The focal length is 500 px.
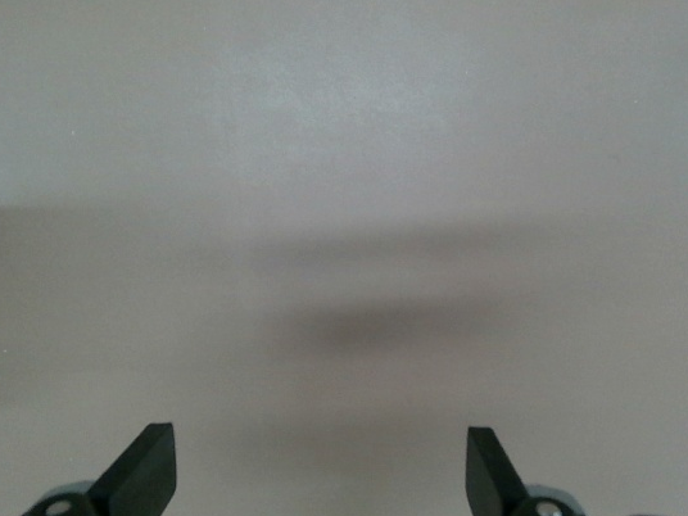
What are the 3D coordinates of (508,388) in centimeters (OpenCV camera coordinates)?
(17.6, 13.9, 52.3)

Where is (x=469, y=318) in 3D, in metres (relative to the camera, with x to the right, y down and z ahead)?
(0.129, 0.063, 0.510)

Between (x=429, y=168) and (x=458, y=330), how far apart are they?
0.17 meters

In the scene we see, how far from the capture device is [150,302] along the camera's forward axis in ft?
1.70

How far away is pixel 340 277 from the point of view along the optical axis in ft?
1.66

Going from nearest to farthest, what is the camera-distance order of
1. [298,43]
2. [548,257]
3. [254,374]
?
[298,43] → [548,257] → [254,374]

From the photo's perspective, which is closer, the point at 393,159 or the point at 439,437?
the point at 393,159

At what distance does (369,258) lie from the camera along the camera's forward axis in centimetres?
50.1

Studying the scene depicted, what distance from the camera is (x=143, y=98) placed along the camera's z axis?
480 millimetres

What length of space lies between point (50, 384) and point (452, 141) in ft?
1.62

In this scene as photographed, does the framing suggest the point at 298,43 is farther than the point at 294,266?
No

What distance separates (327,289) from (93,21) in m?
0.34

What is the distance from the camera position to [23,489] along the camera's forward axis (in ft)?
1.86

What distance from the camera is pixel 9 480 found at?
565mm

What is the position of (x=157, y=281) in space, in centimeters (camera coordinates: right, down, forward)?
(-19.1, 2.4, 51.5)

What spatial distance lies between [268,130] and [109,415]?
1.158 feet

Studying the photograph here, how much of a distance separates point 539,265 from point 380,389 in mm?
210

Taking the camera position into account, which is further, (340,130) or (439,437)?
(439,437)

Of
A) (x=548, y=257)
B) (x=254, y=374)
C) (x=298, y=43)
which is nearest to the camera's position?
(x=298, y=43)

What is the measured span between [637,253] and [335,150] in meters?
0.32

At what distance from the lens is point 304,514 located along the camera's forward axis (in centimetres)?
56.0

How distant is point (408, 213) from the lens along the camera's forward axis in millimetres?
491

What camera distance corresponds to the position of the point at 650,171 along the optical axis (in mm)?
474
